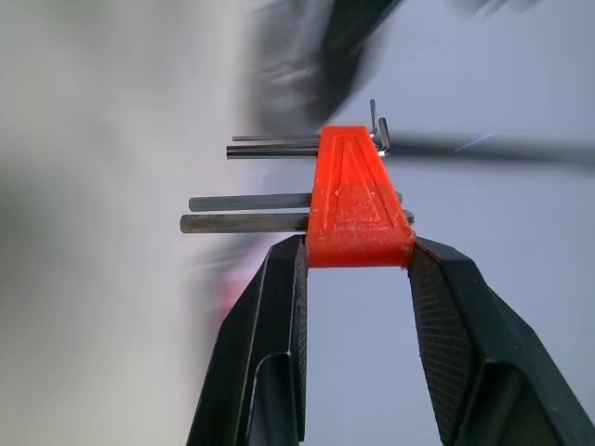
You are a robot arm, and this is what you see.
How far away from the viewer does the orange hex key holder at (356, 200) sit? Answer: Around 4.0 in.
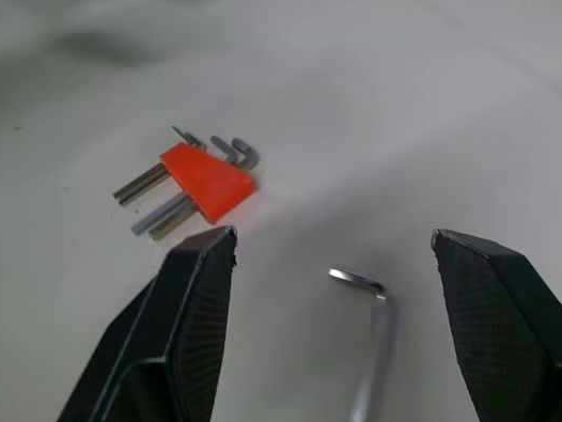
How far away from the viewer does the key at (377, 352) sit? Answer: Around 6.1 in.
